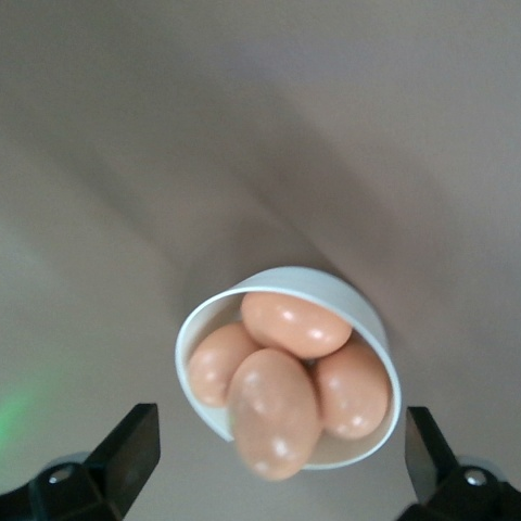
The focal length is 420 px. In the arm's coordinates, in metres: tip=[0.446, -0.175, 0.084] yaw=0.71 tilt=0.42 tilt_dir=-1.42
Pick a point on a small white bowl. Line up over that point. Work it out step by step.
Small white bowl: pixel (368, 325)
Spot straight below the gripper: (313, 342)
Gap right in the image ≈ 0.025 m
Gap up in the image ≈ 0.006 m
Image right, in the arm's axes = (cos(yaw), sin(yaw)) = (cos(0.71), sin(0.71)) = (0.758, 0.652)
Image up, in the arm's axes = (-sin(yaw), cos(yaw)) = (-0.652, 0.758)
Move = gap right × image right + gap up × image up = 0.025 × (0.758, 0.652) + 0.006 × (-0.652, 0.758) = (0.015, 0.021) m
New position = tip + move = (0.446, -0.175) + (0.015, 0.021) = (0.461, -0.154) m
Length of the move = √(0.015² + 0.021²) = 0.026 m
Already lined up (within 0.02 m)? 0.026 ≥ 0.02, so no
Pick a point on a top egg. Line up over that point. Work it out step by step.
Top egg: pixel (274, 413)
Spot straight below the gripper: (313, 342)
Gap right in the image ≈ -0.013 m
Gap up in the image ≈ -0.022 m
Image right, in the arm's axes = (cos(yaw), sin(yaw)) = (cos(0.71), sin(0.71)) = (0.758, 0.652)
Image up, in the arm's axes = (-sin(yaw), cos(yaw)) = (-0.652, 0.758)
Move = gap right × image right + gap up × image up = -0.013 × (0.758, 0.652) + (-0.022) × (-0.652, 0.758) = (0.004, -0.025) m
New position = tip + move = (0.446, -0.175) + (0.004, -0.025) = (0.450, -0.200) m
Length of the move = √(0.004² + (-0.025)²) = 0.025 m
Already lined up (within 0.02 m)? 0.025 ≥ 0.02, so no
